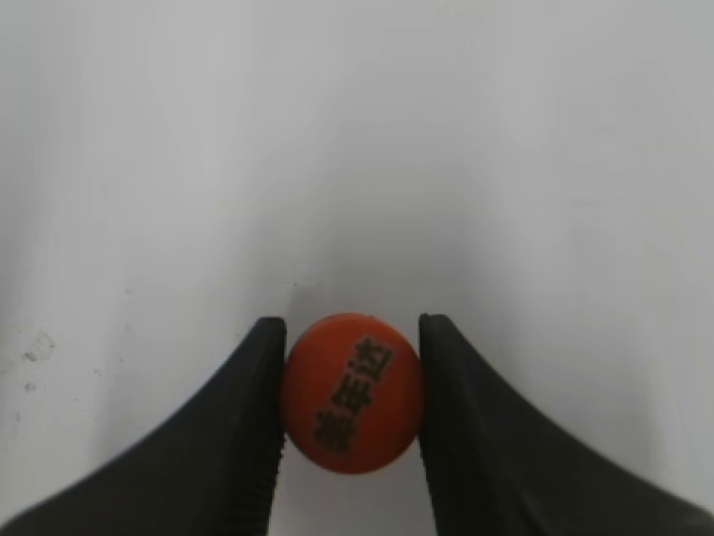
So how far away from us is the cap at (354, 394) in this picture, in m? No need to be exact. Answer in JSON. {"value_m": 0.10}
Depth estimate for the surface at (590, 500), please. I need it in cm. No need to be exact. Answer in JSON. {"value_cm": 6}
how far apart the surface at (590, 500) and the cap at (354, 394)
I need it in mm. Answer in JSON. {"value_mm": 46}
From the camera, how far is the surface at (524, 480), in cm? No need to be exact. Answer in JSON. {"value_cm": 6}
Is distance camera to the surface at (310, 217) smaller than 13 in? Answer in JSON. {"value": true}
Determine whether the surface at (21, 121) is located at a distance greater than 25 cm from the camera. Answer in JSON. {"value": false}
